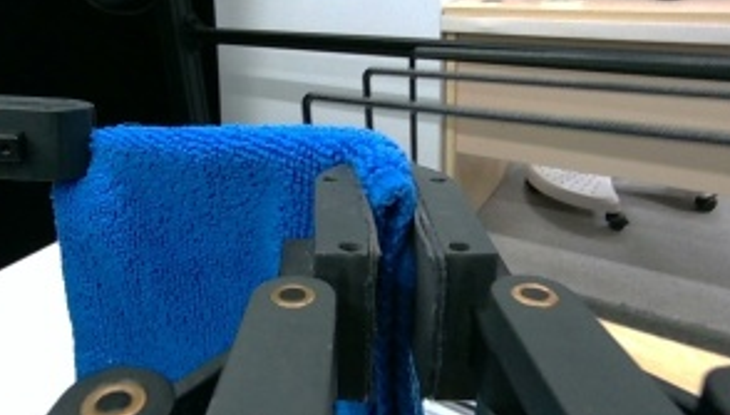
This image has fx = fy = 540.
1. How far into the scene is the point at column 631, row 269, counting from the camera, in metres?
approximately 1.61 metres
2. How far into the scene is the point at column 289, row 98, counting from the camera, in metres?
approximately 1.82 metres
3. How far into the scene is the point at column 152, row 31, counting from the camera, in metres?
approximately 1.63 metres
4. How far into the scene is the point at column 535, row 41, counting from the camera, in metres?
approximately 1.33 metres
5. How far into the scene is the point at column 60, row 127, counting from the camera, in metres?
approximately 0.16 metres
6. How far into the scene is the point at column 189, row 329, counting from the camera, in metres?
approximately 0.16 metres
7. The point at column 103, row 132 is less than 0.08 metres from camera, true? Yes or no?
no
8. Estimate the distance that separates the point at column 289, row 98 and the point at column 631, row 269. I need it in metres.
approximately 1.18 metres
